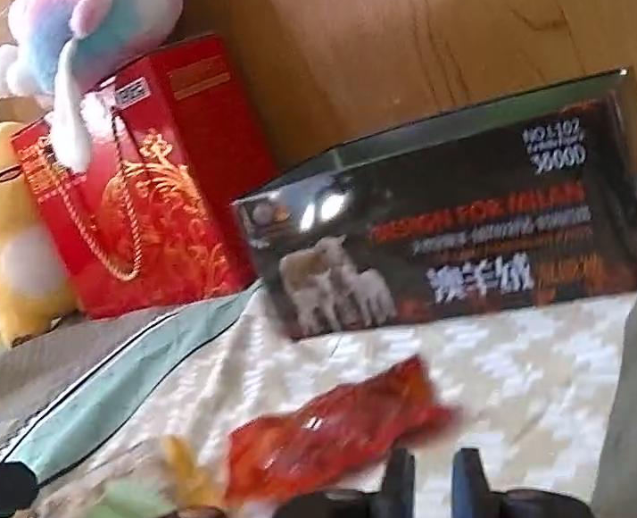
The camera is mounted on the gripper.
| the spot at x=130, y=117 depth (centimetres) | 49.0 |
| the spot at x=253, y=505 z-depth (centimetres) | 22.5 |
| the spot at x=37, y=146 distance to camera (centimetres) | 55.6 |
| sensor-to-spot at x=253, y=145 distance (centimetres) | 54.1 |
